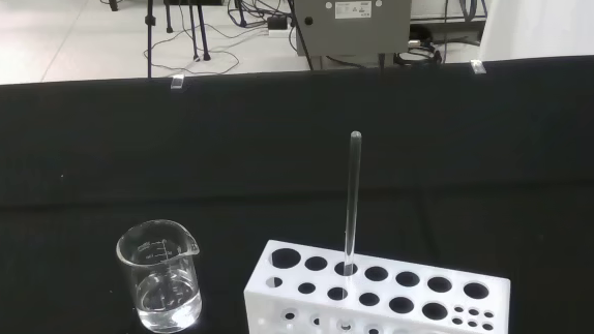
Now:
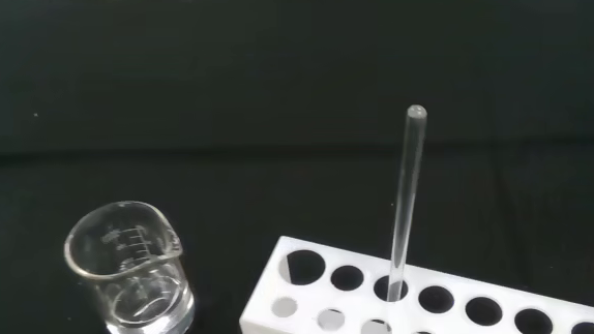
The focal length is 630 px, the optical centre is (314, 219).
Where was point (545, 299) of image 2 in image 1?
[447, 270]
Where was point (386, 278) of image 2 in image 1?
[342, 263]
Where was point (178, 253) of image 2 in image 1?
[196, 252]
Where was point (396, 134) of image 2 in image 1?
[346, 185]
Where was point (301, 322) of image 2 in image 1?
[287, 289]
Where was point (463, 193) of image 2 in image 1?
[395, 223]
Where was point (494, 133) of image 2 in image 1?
[417, 183]
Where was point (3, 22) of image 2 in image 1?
[27, 109]
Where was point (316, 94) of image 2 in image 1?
[283, 158]
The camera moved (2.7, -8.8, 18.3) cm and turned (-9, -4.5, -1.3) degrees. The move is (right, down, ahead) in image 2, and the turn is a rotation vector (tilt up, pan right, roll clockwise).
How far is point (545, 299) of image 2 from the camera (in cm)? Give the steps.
Same point in image 1: (447, 270)
Lens distortion: small
With the camera's turn undone = (447, 270) rotated by (9, 4.5, 1.3) degrees = (500, 174)
Disparity in y = 174 − 299 = -125 px
Pixels from centre = 174 − 219 = -45 px
Depth = (focal length × move down − pixels from centre × move ahead) / disparity = (630 × (-8.8) − (-45) × 18.3) / (-125) = (-5544 − (-823.5)) / (-125) = -4720.5 / (-125) = 37.8 cm
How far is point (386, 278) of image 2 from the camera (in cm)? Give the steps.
Same point in image 1: (342, 263)
Lens distortion: small
With the camera's turn undone = (342, 263) rotated by (9, 4.5, 1.3) degrees = (392, 165)
Disparity in y = 165 − 278 = -113 px
Pixels from centre = 165 − 219 = -54 px
Depth = (focal length × move down − pixels from centre × move ahead) / disparity = (630 × (-8.8) − (-54) × 18.3) / (-113) = (-5544 − (-988.2)) / (-113) = -4555.8 / (-113) = 40.3 cm
